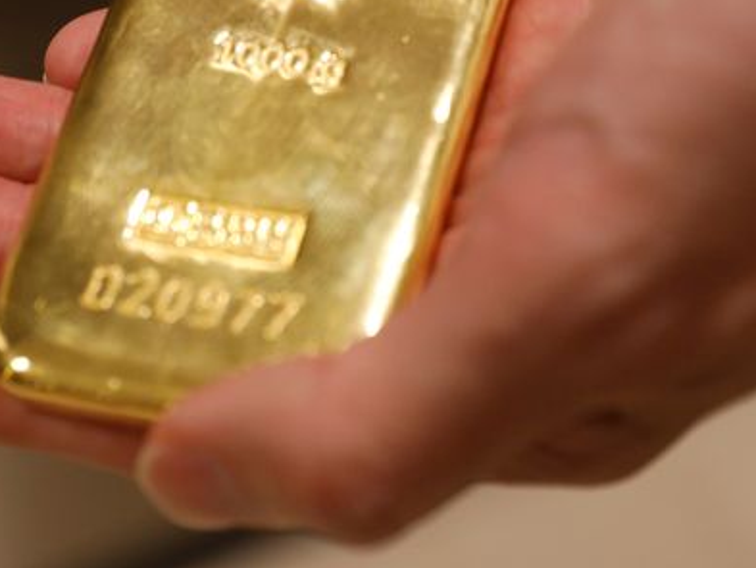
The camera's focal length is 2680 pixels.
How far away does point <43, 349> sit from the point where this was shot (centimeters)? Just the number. 34.4
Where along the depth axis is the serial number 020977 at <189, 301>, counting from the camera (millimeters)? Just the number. 346
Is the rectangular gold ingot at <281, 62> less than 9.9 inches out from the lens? No
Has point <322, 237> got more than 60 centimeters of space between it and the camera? No
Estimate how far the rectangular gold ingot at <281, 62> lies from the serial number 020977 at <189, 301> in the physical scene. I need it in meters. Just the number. 0.042
